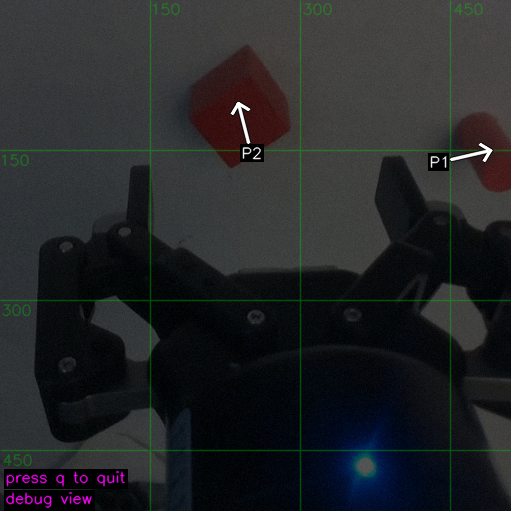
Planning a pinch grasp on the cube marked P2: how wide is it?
~2.5 in.
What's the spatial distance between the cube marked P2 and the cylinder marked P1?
~6.7 in.
